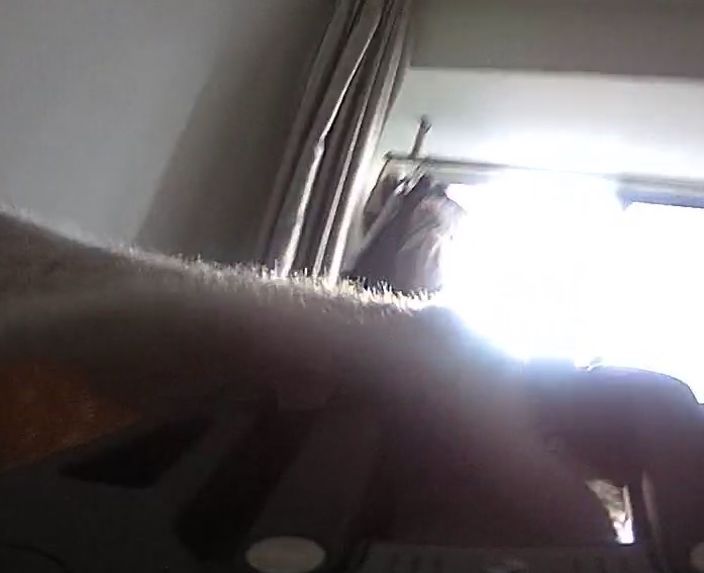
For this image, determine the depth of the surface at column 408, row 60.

~8.7 ft

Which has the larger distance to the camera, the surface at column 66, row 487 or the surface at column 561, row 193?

the surface at column 561, row 193

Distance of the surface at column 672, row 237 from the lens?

~8.5 ft

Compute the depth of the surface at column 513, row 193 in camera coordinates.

~9.4 ft

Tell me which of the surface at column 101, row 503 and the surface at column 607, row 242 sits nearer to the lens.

the surface at column 101, row 503

